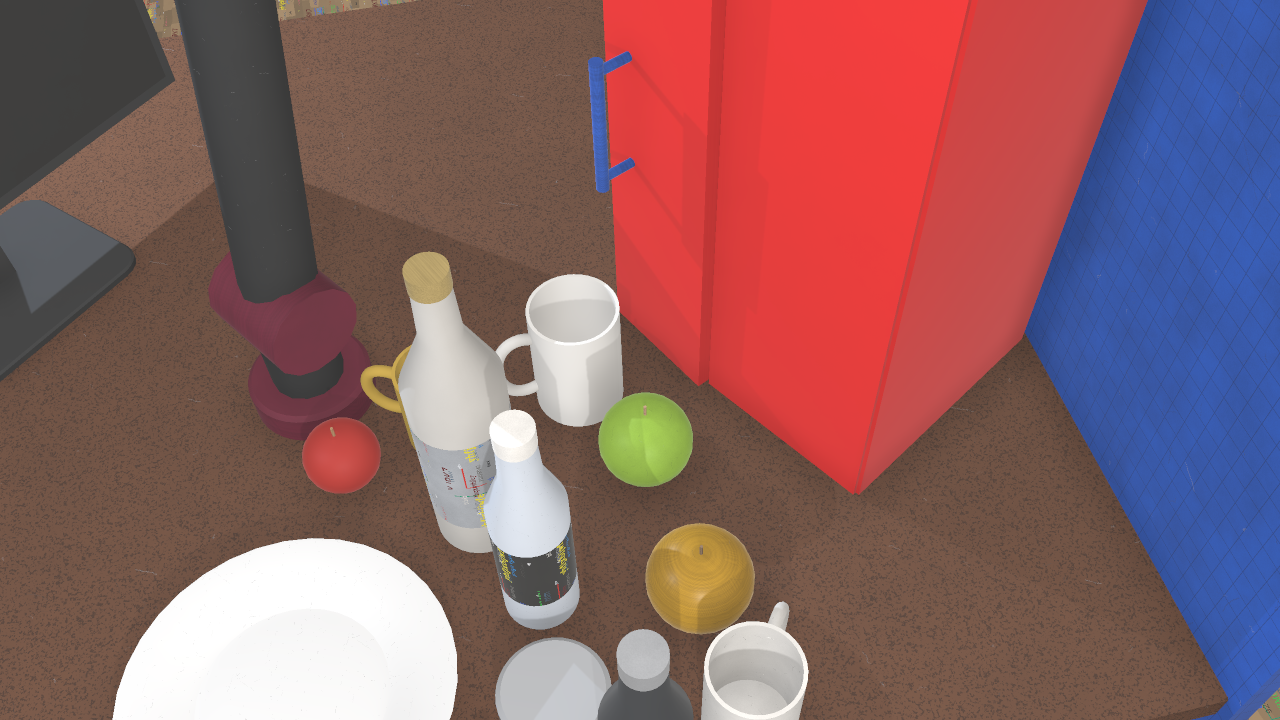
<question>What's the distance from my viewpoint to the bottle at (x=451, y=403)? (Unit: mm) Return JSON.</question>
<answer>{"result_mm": 816}</answer>
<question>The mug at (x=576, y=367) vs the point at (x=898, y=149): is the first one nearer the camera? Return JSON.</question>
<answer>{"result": false}</answer>
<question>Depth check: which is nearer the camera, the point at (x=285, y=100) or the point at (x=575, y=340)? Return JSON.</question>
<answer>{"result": "point at (x=285, y=100)"}</answer>
